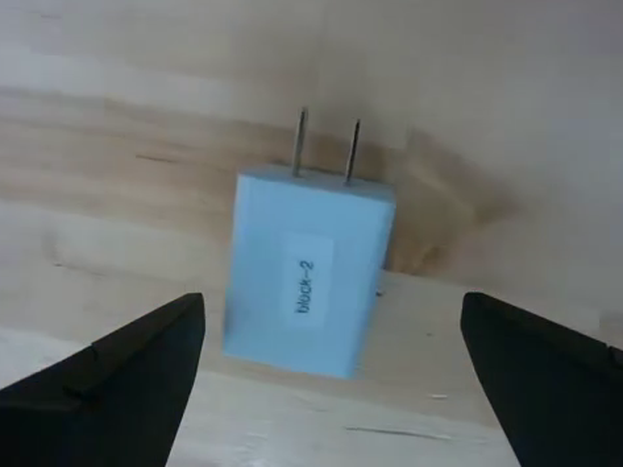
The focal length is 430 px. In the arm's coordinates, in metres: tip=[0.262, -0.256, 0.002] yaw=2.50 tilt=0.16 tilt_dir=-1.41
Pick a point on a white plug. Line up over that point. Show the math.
White plug: at (312, 218)
Spot straight below the gripper: (337, 308)
Gap right in the picture ≈ -0.005 m
Gap up in the picture ≈ 0.026 m
Picture right, in the arm's axes = (cos(yaw), sin(yaw)) = (cos(2.50), sin(2.50)) = (-0.801, 0.598)
Picture up, in the arm's axes = (-sin(yaw), cos(yaw)) = (-0.598, -0.801)
Move = gap right · picture right + gap up · picture up = -0.005 · (-0.801, 0.598) + 0.026 · (-0.598, -0.801) = (-0.012, -0.024) m
Target = tip + move = (0.262, -0.256) + (-0.012, -0.024) = (0.250, -0.280) m
Length of the move = √((-0.012)² + (-0.024)²) = 0.027 m
Already lined up (within 0.02 m)? 0.027 ≥ 0.02, so no
